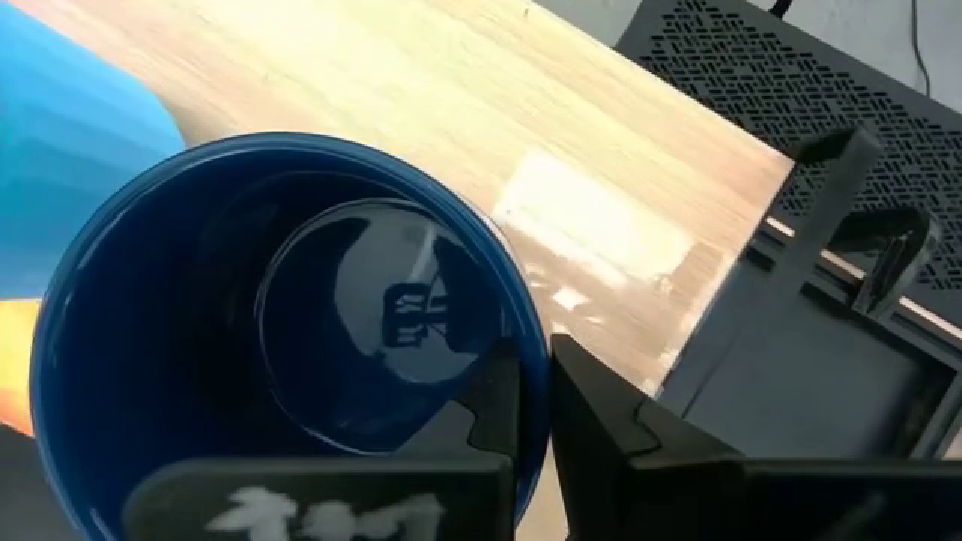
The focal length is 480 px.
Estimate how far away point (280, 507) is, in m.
0.034
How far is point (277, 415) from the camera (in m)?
0.146
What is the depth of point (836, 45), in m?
1.128
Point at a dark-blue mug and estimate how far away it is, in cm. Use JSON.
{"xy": [289, 292], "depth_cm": 14.8}
